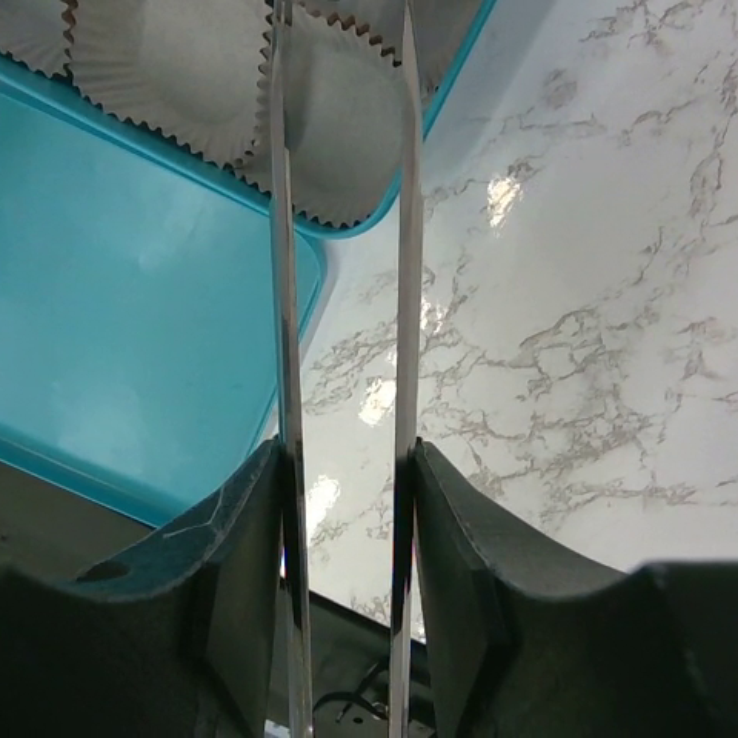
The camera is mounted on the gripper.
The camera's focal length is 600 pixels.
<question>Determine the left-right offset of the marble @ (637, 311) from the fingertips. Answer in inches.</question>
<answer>right by 4.7 in</answer>
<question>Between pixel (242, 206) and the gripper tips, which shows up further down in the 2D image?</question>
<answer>the gripper tips</answer>
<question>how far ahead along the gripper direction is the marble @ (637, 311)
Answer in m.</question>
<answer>about 0.099 m</answer>
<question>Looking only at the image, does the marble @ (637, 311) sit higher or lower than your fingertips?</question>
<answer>higher</answer>
